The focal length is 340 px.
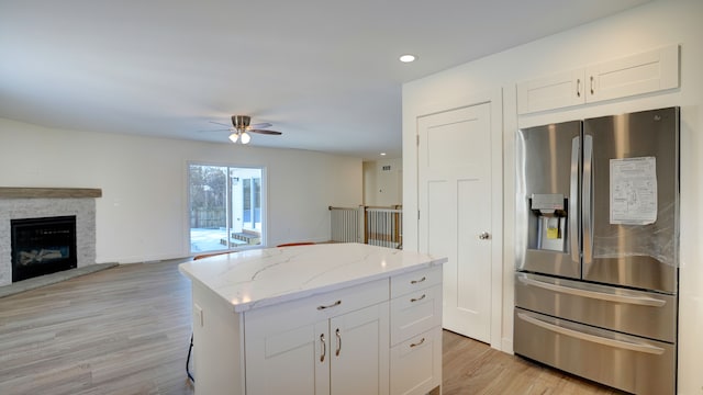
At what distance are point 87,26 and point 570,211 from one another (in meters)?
3.49

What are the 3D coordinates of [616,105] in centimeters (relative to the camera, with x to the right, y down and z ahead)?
(173, -60, 220)

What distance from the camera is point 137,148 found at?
636 cm

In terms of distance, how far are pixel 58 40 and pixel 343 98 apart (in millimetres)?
2537

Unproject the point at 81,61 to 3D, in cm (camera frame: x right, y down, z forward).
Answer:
(-226, -114, 284)

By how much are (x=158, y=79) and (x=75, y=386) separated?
2616 millimetres

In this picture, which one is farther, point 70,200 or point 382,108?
point 70,200

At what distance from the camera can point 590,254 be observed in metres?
2.24

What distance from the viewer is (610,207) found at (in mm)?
2154

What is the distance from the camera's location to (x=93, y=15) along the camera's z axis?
2.14m

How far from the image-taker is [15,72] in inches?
120

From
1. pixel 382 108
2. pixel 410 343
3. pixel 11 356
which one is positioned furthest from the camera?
pixel 382 108

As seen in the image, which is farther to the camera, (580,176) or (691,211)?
(580,176)

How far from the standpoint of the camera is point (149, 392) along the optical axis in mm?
2248

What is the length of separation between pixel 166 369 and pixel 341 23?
280 cm

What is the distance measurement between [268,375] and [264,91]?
10.1 ft

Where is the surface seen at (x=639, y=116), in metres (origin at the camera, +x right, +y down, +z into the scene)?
(1.73, -0.49, 2.04)

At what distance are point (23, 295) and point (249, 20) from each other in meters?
4.84

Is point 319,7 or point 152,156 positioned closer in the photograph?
point 319,7

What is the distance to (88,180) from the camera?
593 cm

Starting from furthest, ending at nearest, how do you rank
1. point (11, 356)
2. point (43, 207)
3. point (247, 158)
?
point (247, 158)
point (43, 207)
point (11, 356)

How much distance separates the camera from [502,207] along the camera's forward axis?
9.03 ft

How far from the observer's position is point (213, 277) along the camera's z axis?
166cm
